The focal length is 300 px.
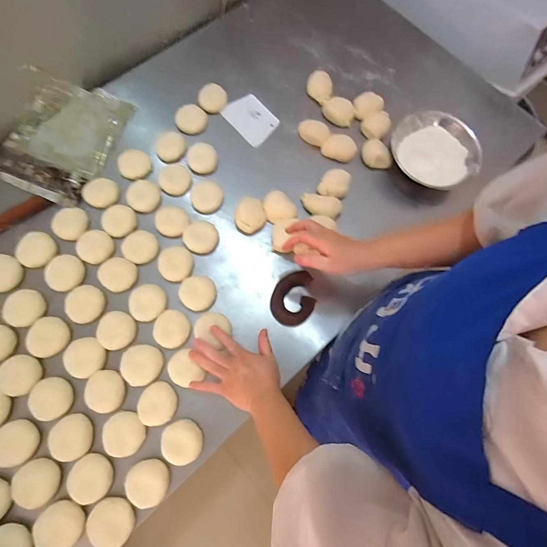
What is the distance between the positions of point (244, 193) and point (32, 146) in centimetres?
47.9

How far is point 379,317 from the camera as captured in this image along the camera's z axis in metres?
0.448

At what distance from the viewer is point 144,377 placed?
53.4 centimetres

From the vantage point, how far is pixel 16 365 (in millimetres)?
528

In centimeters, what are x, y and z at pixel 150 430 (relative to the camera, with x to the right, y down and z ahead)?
(-21.6, 27.5, 52.9)

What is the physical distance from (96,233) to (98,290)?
0.115 m

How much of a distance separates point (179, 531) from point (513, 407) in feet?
5.259

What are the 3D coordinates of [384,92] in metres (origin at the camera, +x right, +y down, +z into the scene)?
(0.275, -0.453, 0.761)

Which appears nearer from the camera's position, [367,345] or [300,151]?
[367,345]

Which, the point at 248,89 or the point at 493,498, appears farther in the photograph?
the point at 248,89

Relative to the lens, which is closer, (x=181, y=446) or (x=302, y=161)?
(x=181, y=446)

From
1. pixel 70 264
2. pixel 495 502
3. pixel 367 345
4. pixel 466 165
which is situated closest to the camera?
pixel 495 502

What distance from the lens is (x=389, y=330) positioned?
375 millimetres

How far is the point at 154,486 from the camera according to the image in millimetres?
495

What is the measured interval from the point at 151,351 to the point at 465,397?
497mm

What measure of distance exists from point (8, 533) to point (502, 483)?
27.24 inches

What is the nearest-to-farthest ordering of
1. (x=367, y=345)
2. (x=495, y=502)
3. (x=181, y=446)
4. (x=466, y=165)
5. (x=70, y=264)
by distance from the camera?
(x=495, y=502) < (x=367, y=345) < (x=181, y=446) < (x=70, y=264) < (x=466, y=165)

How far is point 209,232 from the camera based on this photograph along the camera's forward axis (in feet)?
2.004

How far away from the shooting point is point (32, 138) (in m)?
0.651

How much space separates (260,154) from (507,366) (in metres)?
0.625

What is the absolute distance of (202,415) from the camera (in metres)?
0.547

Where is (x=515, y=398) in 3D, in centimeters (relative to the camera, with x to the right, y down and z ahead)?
(13.4, 6.9, 17.5)

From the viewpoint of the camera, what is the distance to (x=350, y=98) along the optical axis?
2.357 ft
